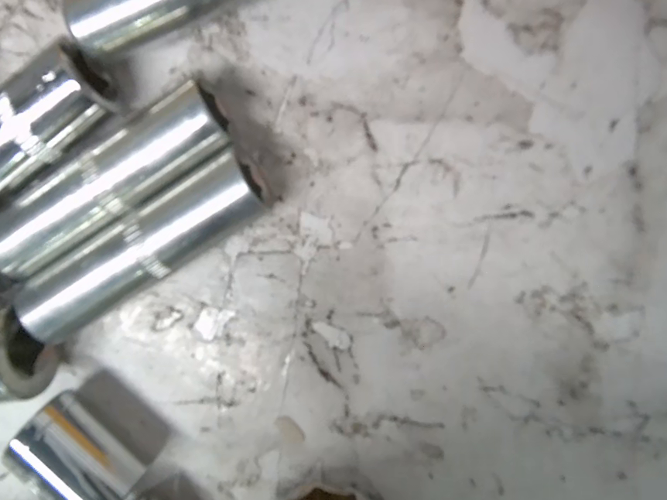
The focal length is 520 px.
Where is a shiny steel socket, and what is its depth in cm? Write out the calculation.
Location: (115, 169)
Edge pixels: (76, 144), (123, 214)
Apparent size = √((123 − 76)² + (214 − 144)²) = 84 px
Physical size ≈ 1.4 cm
Depth = focal length × physical size ÷ apparent size = 520 × 1.4 ÷ 84 = 8.7 cm
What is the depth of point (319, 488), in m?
0.093
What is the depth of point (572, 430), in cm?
9.1
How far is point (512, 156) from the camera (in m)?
0.086
